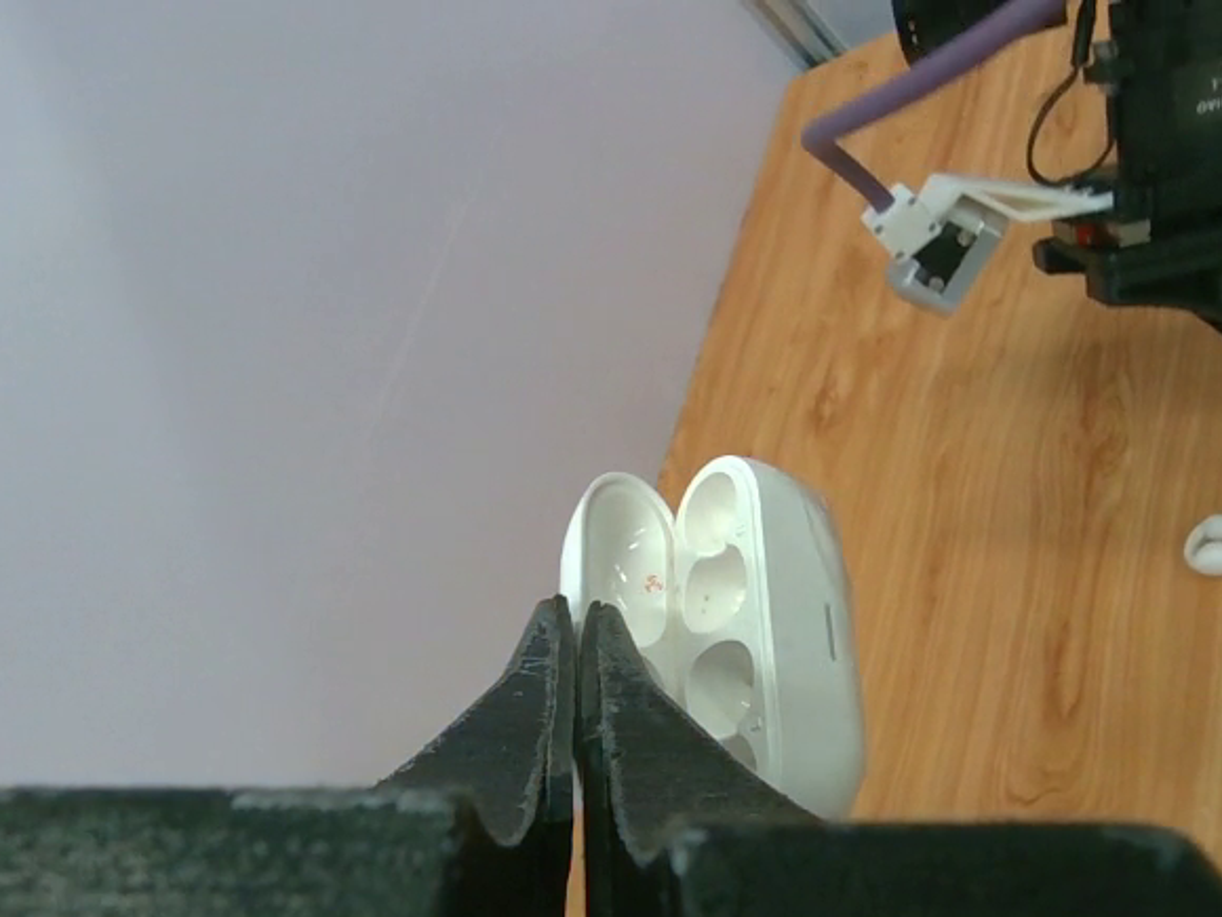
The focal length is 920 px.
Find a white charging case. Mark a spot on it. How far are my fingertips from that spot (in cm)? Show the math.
Where the fingertips would meet: at (580, 621), depth ≈ 14.9 cm
White charging case: at (719, 578), depth ≈ 15.5 cm
Ahead = object depth - fingertip depth = 15.5 - 14.9 = 0.6 cm
Right of the fingertips ≈ 2.3 cm
Down from the fingertips ≈ -0.7 cm
Total distance = √(ahead² + right² + down²) = √(0.6² + 2.3² + (-0.7)²) = 2.5 cm
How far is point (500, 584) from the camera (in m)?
0.644
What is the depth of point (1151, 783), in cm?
38.5
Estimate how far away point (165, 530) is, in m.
0.514
